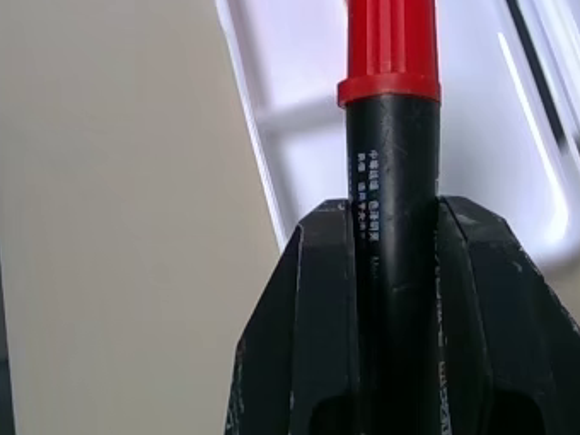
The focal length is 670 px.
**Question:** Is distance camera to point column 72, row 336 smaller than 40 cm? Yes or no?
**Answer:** yes

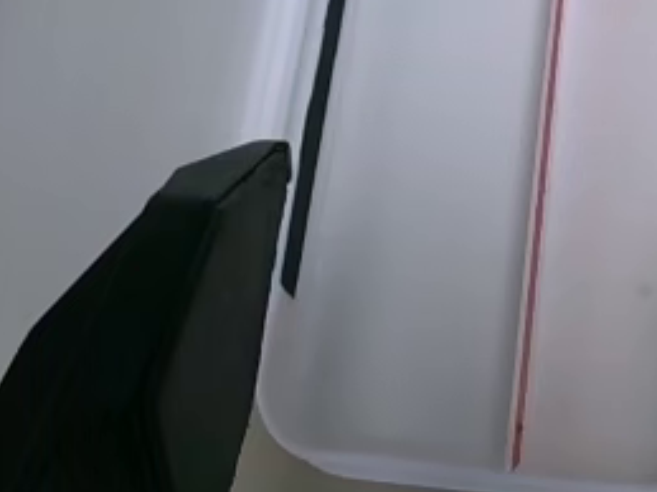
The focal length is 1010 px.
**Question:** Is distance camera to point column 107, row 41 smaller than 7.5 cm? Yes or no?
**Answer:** no

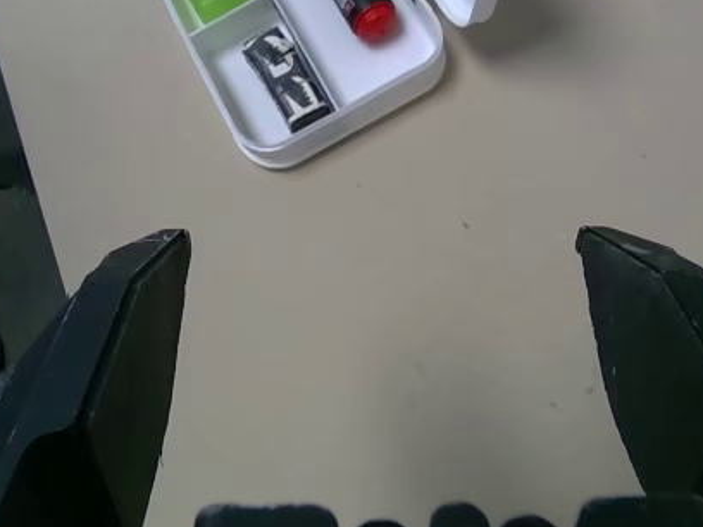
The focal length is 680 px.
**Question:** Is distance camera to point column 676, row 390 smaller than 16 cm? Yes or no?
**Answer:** yes

